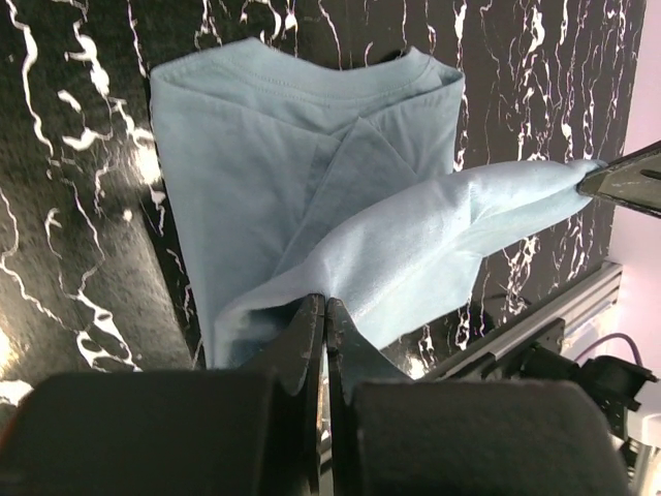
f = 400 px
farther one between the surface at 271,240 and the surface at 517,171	the surface at 271,240
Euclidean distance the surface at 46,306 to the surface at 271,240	14 cm
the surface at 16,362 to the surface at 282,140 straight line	21 cm
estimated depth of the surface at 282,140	28 cm
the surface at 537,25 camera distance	42 cm
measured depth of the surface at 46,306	23 cm
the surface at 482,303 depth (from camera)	50 cm
